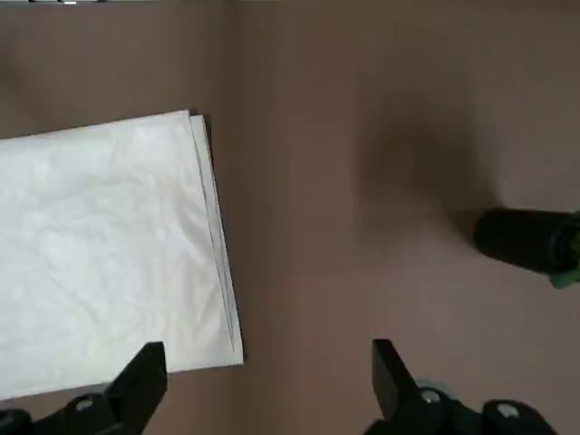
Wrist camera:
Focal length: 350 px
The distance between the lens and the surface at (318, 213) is 648 millimetres.
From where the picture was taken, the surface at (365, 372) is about 675 millimetres away.
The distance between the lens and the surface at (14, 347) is 649 millimetres.
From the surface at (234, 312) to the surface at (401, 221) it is 356 millimetres.
